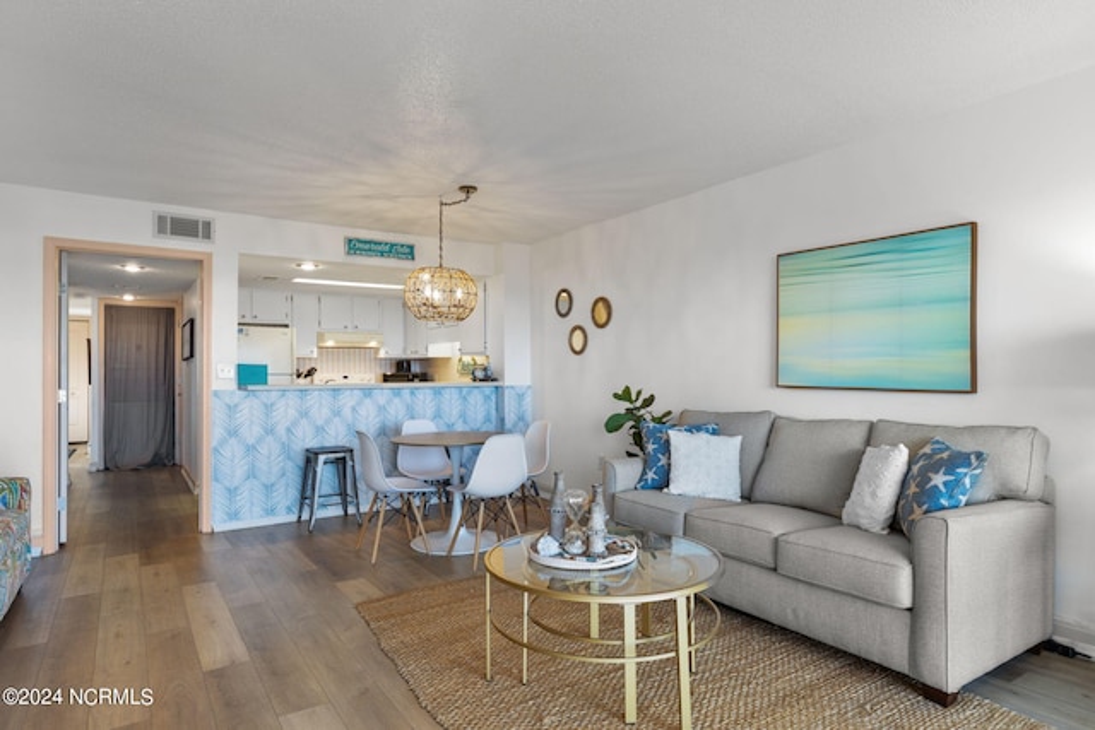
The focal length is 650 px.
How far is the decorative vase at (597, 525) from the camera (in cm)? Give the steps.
Endpoints: (597, 484), (596, 557)
True size ≈ 27.9 cm
Size in the image = √((597 − 596)² + (557 − 484)²) = 73 px
Distance = focal length × true size / size in the image = 650 × 27.9 / 73 = 248.4 cm
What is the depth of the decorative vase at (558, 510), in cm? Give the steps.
Endpoints: (559, 471), (557, 541)
True size ≈ 28.9 cm
Size in the image = √((559 − 557)² + (541 − 471)²) = 70 px
Distance = focal length × true size / size in the image = 650 × 28.9 / 70 = 268.4 cm
